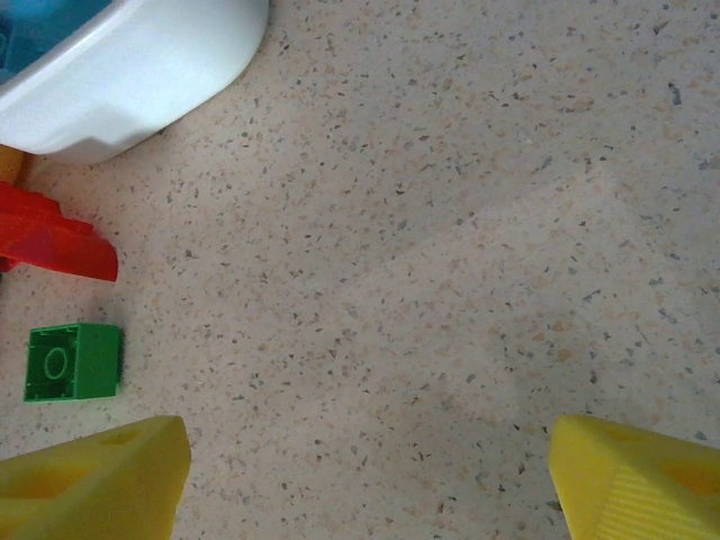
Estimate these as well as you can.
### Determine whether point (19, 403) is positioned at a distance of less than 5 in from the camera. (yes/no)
no

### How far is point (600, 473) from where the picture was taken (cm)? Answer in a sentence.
From where the picture was taken, point (600, 473) is about 7.5 cm away.

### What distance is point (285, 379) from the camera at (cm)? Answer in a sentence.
The estimated depth of point (285, 379) from the camera is 16.9 cm.

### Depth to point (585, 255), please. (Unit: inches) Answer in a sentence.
Relative to the camera, point (585, 255) sits at a depth of 5.5 in.

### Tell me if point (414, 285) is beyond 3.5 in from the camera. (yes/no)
yes

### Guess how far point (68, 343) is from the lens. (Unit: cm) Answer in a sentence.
The range from the camera to point (68, 343) is 19.1 cm.

